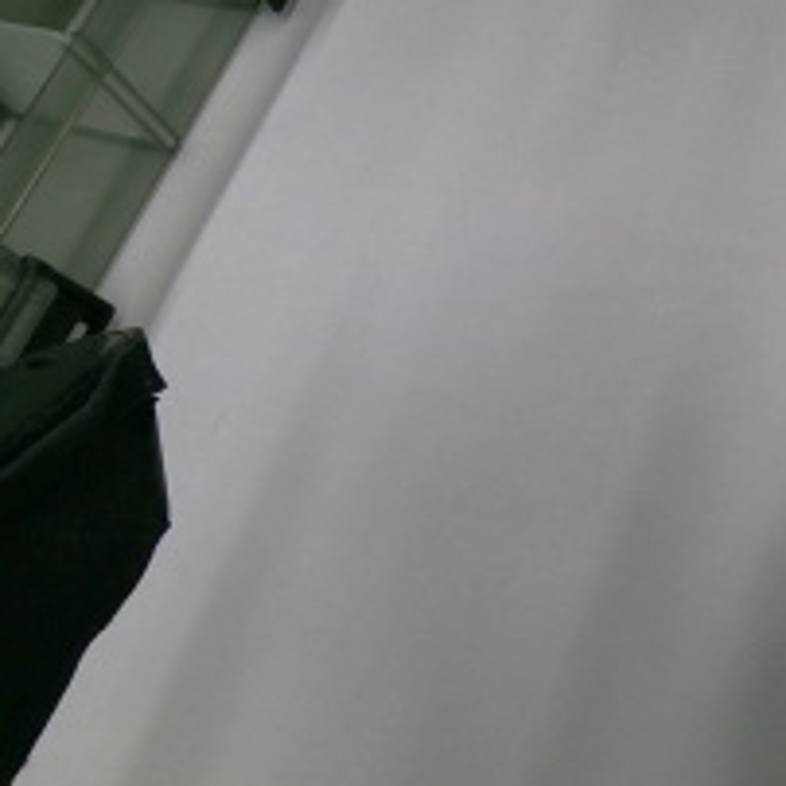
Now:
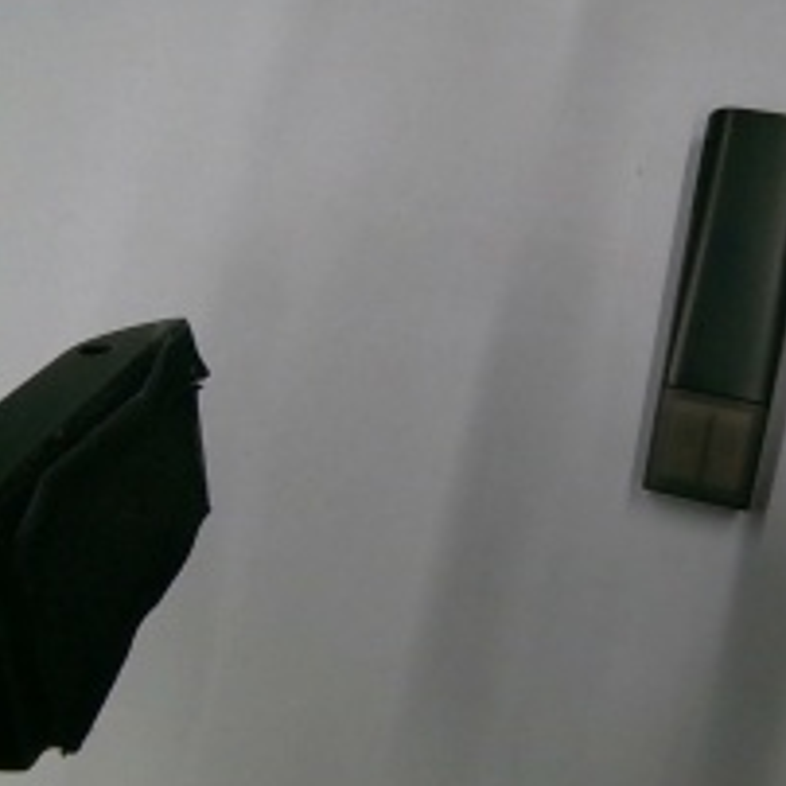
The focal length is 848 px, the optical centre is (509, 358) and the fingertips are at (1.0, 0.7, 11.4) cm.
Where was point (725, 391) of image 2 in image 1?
out of view
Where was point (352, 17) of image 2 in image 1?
[629, 82]
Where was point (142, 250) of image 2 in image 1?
[440, 249]
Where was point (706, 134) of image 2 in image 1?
out of view
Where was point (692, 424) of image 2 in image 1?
out of view
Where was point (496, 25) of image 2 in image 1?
[754, 89]
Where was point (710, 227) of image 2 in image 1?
out of view
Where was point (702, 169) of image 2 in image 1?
out of view
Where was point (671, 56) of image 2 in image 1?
out of view
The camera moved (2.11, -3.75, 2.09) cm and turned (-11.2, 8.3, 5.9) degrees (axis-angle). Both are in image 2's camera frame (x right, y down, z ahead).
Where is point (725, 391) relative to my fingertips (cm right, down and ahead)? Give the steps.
Same point in image 1: out of view, so can't triangulate
Estimated depth ≈ 12.6 cm
Right of the camera = (x - centre x) * depth / focal length = (725 - 509) * 12.6 / 848 = 3.2 cm
Down from the camera = (y - centre y) * depth / focal length = (391 - 358) * 12.6 / 848 = 0.5 cm
Offset = (right, down, depth) - fingertips = (3.2, 0.5, 12.6) - (1.0, 0.7, 11.4) = (2.2, -0.2, 1.2) cm
If I closed now, would that point be between the fingertips? maybe
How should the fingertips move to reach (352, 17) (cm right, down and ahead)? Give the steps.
Same point in image 1: (629, 82)
Lens distortion: small
With the camera's turn undone = (629, 82) rotated by (11.2, -8.3, -5.9) degrees = (470, -119)
Shift in y = -119 - 17 = -136 px
Pixels from centre = -119 - 358 = -477 px
Depth = (focal length * move down - pixels from centre * move ahead) / shift = (848 * (-3.75) - (-477) * 2.09) / (-136) = (-3180 - (-996.93)) / (-136) = -2183.07 / (-136) = 16.1 cm
Right of the camera = (x - centre x) * depth / focal length = (352 - 509) * 16.1 / 848 = -3.0 cm
Down from the camera = (y - centre y) * depth / focal length = (17 - 358) * 16.1 / 848 = -6.5 cm
Offset = (right, down, depth) - fingertips = (-3.0, -6.5, 16.1) - (1.0, 0.7, 11.4) = (-4.0, -7.2, 4.7) cm
If I closed now, would that point be between the fingertips? no
